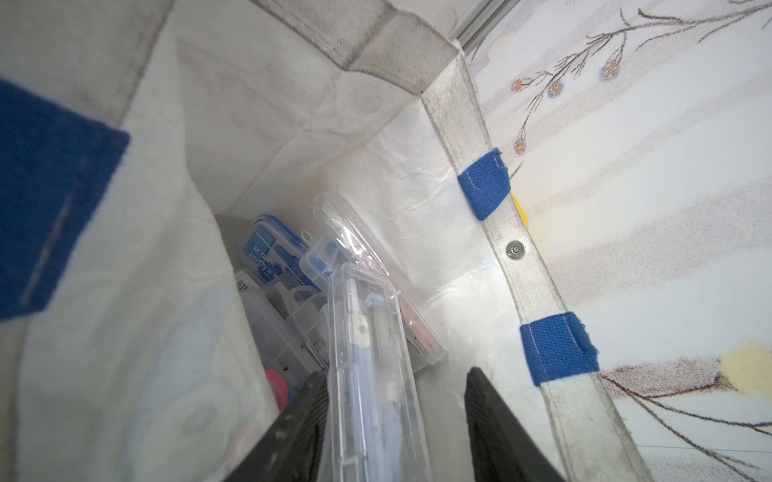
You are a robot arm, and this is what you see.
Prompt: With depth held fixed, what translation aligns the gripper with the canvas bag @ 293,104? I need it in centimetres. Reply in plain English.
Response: 4.6 centimetres left and 8.2 centimetres up, roughly.

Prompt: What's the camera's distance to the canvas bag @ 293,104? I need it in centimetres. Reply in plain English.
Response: Depth: 12.5 centimetres.

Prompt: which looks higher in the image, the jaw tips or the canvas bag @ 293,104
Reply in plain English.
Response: In the image, the canvas bag @ 293,104 appears higher than the jaw tips.

